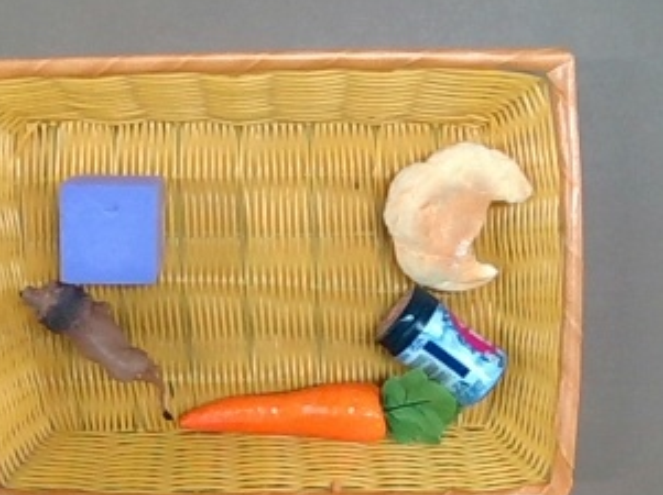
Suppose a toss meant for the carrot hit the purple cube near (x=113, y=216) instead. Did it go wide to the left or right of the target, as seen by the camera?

left

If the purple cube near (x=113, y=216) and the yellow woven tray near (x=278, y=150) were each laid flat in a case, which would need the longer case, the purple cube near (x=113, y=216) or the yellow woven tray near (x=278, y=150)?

the yellow woven tray

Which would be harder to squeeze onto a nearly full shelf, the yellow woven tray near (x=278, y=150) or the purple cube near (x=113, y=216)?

the yellow woven tray

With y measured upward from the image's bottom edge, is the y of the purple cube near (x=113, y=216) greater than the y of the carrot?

yes

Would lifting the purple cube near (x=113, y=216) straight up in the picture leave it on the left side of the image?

yes

